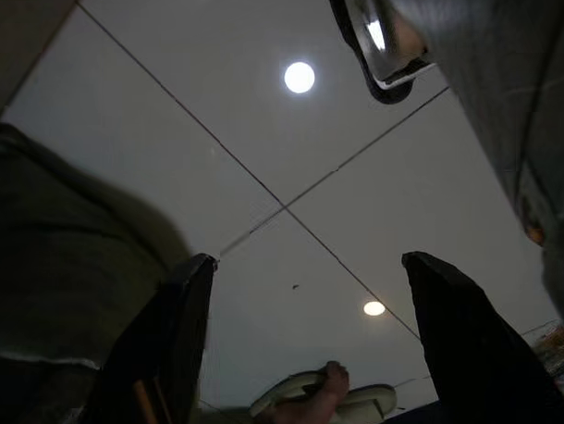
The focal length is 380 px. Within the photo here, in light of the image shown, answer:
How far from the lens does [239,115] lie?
21.35 inches

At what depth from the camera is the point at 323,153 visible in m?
0.574

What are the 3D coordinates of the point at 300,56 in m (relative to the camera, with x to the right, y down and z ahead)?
(0.025, -0.205, 0.501)

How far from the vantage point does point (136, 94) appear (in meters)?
0.517

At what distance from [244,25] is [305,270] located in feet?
1.362

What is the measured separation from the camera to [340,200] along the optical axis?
617 mm

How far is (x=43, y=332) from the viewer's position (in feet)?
1.274

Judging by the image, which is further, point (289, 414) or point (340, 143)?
point (289, 414)

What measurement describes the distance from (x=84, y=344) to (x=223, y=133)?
0.324 meters

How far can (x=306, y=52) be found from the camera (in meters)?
0.498

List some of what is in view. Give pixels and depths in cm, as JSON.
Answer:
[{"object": "tiled floor", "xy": [261, 141], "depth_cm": 56.4}]

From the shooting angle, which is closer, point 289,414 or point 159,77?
point 159,77

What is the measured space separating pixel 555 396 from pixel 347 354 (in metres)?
0.812

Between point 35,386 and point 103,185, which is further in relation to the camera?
point 103,185

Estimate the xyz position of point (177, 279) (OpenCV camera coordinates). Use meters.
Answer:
(-0.025, 0.016, 0.089)

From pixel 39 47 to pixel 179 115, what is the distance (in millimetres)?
183

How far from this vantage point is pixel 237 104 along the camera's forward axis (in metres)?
0.534

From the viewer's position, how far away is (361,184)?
0.600 metres
